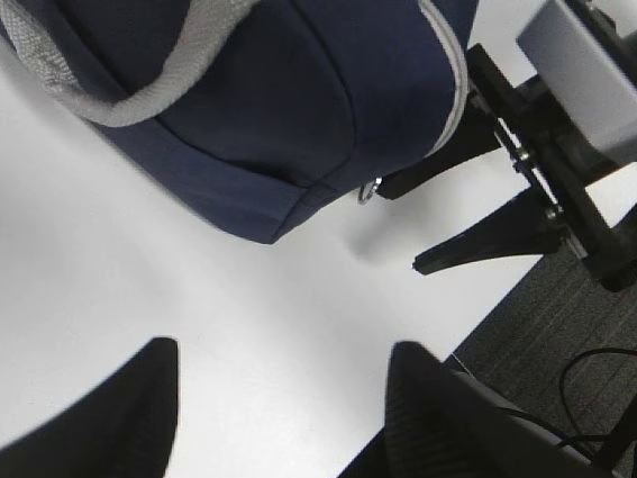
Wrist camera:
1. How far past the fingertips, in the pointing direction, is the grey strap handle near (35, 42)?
Around 0.156 m.
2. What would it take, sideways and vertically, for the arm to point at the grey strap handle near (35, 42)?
Left by 0.108 m / up by 0.074 m.
